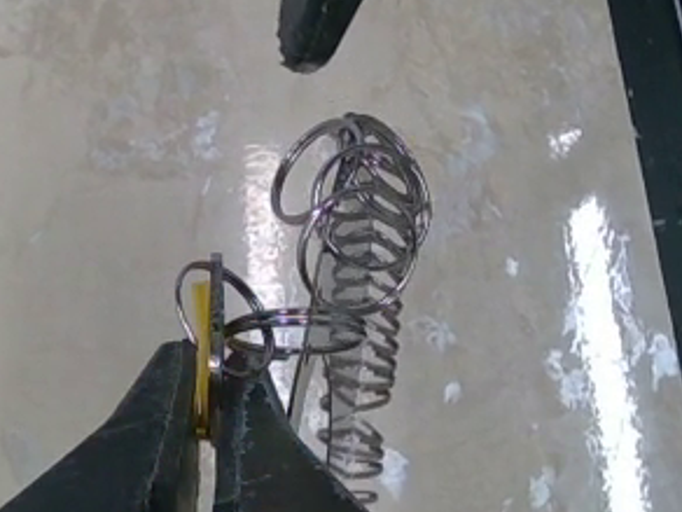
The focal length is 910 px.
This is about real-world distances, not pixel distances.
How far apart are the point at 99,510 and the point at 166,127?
0.44 m

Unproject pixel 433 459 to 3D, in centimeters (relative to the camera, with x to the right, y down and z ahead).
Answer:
(4.3, 9.6, 44.3)

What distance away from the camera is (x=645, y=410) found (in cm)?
44.4

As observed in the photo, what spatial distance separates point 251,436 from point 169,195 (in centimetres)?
40.2

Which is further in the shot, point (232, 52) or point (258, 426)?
point (232, 52)

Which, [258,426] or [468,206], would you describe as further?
[468,206]

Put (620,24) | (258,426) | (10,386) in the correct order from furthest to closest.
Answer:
(620,24) > (10,386) > (258,426)

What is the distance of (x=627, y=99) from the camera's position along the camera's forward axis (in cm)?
49.2

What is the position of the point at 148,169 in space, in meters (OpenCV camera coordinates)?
(-0.107, -0.048, 0.498)

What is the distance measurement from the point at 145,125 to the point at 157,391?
40.7 centimetres

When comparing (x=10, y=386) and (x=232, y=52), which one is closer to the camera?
(x=10, y=386)

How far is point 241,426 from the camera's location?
10.7cm

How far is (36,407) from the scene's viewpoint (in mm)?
463

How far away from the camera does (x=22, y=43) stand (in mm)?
529

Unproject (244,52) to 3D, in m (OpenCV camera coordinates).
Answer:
(-0.056, -0.116, 0.515)

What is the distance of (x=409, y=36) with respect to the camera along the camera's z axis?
511 millimetres

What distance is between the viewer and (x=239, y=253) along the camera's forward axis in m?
0.48

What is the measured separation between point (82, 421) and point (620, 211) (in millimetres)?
293

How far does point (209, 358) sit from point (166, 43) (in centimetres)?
42.4

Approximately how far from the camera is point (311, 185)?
19.04 inches

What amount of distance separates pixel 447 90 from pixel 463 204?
0.219 ft

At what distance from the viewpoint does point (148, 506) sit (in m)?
0.08

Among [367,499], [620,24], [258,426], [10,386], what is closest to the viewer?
[258,426]
